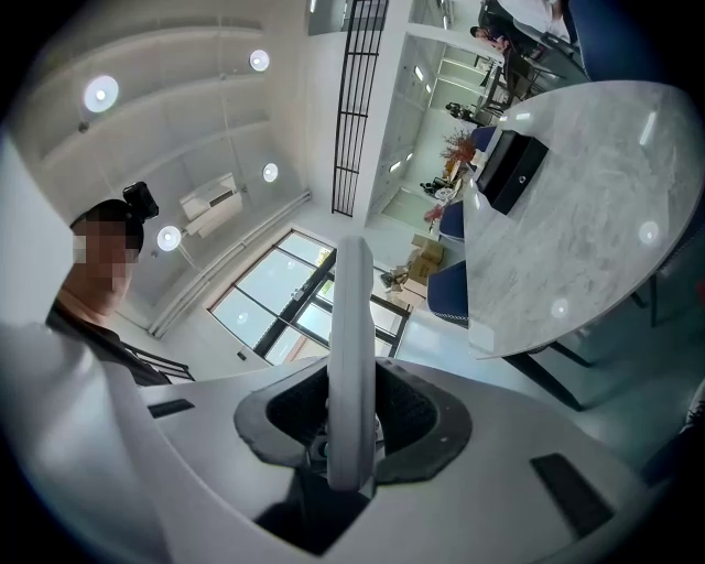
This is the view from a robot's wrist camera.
Relative to the camera, the spot at pixel (237, 345) sits at a depth of 278 centimetres.
Relative to the camera, the spot at pixel (448, 291) sits at a depth of 57 centimetres.
Relative to the camera, the spot at pixel (386, 235) sits at a depth of 478 centimetres.
Relative to the camera, the spot at pixel (364, 162) sits at a depth of 367 centimetres.
Relative to the camera, the spot at pixel (267, 169) sits at a depth of 357 centimetres.
Relative to the camera, the spot at pixel (441, 190) sits at a depth of 267 centimetres.
The distance between the lens and the spot at pixel (346, 184) is 437 centimetres.
The segment joining the spot at pixel (386, 235) and the spot at pixel (267, 169) has a length of 374 centimetres.
